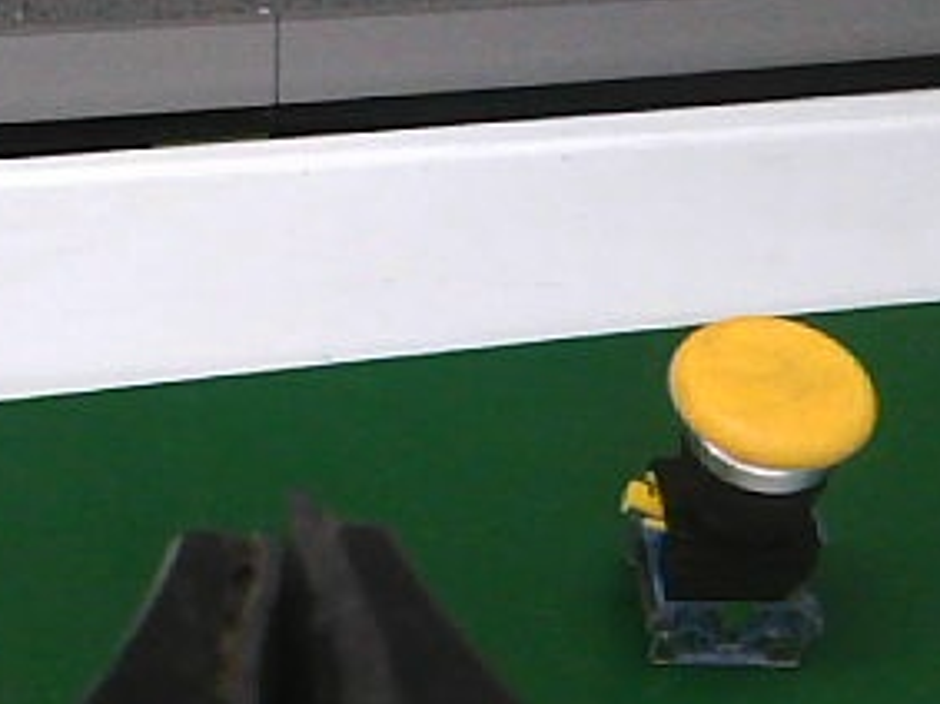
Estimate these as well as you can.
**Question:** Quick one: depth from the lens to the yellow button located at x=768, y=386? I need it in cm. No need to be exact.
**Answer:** 31 cm

